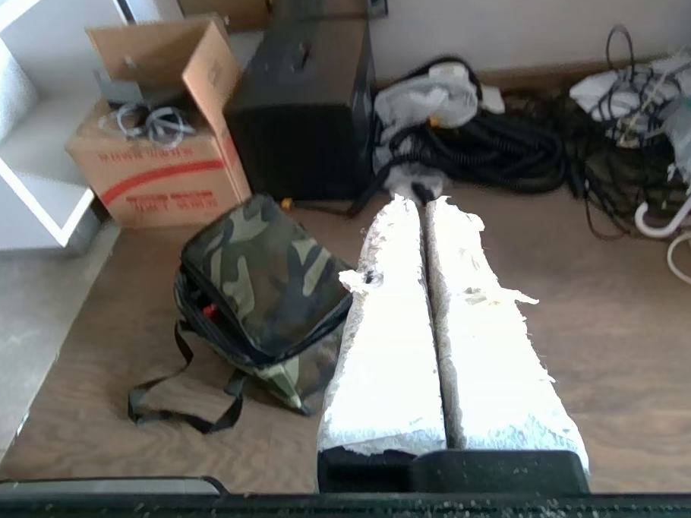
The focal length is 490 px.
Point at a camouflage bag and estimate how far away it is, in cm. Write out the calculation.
Location: (263, 298)
Endpoints: (213, 431), (291, 219)
Size in the image = sqrt((291 - 213)^2 + (431 - 219)^2) = 226 px
Actual size: about 35.0 cm
Depth = focal length * actual size / size in the image = 490 * 35.0 / 226 = 75.9 cm
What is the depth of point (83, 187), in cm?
103.4
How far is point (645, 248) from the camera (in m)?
0.92
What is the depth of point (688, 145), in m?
0.82
